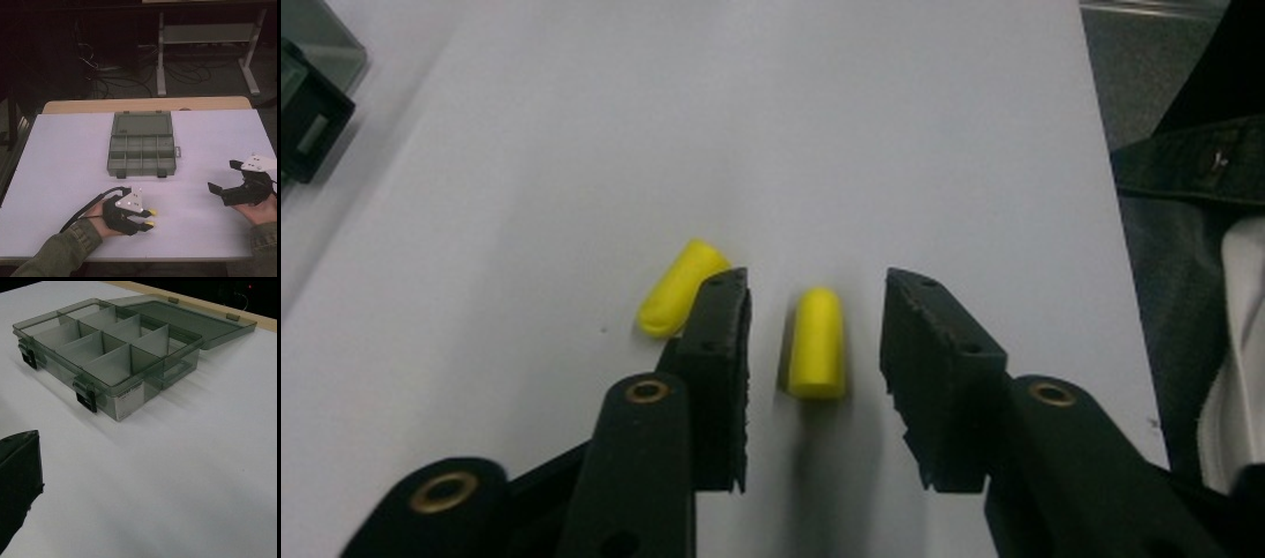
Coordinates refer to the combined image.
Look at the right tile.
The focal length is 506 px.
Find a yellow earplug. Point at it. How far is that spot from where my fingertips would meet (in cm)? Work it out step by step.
Where the fingertips would meet: pixel (816, 312), depth ~ 11.4 cm
Yellow earplug: pixel (816, 343), depth ~ 11.0 cm
Forward = object depth - fingertip depth = 11.0 - 11.4 = -0.4 cm
Right of the fingertips ~ 0.0 cm
Down from the fingertips ~ 0.6 cm
Total distance = sqrt(forward**2 + right**2 + down**2) = sqrt((-0.4)**2 + 0.0**2 + 0.6**2) = 0.7 cm
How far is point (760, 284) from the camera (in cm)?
13.0
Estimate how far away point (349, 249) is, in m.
0.133
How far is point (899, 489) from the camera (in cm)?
11.1
